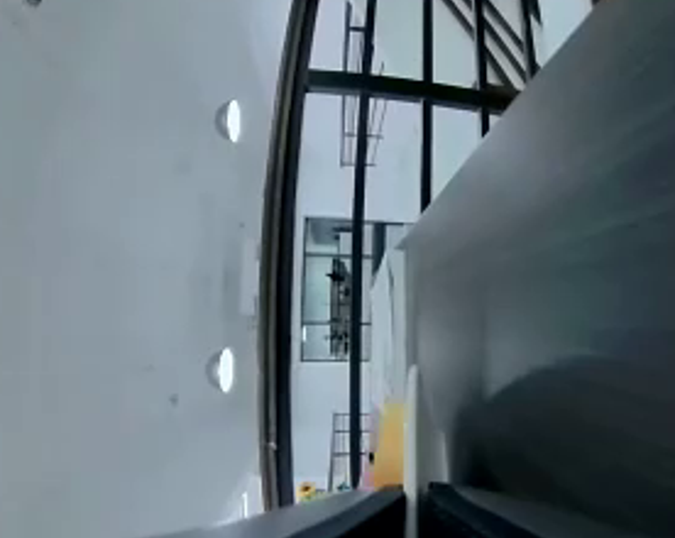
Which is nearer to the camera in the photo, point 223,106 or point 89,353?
point 89,353

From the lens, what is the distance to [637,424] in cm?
5.6

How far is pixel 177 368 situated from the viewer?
4666 millimetres

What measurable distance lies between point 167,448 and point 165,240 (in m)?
2.505

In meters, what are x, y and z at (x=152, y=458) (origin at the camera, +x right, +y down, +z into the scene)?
(-2.236, 2.113, 3.932)

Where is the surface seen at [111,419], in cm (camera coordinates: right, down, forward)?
(-236.1, 144.2, 345.8)

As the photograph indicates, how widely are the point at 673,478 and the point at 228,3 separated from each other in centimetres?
506.5

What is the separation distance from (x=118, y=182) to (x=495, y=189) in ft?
14.240

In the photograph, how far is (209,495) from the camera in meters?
3.966

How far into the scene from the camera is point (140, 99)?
3660 mm

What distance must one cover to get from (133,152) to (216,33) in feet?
5.454

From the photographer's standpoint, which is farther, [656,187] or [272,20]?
[272,20]

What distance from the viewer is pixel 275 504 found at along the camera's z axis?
2.706 ft

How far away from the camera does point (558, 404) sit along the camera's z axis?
0.283ft

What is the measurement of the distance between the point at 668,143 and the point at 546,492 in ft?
0.328

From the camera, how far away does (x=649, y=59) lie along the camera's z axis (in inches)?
2.25

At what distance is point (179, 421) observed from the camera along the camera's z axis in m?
4.533

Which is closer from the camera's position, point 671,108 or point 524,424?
point 671,108

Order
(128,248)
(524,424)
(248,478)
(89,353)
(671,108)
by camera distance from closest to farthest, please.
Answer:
(671,108), (524,424), (89,353), (128,248), (248,478)

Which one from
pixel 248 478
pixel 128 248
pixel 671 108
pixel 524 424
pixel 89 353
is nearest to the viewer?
pixel 671 108

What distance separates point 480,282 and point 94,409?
4.171 meters

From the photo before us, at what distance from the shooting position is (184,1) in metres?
3.463

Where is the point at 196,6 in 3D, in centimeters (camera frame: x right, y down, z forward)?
(-158.4, -276.8, 358.9)
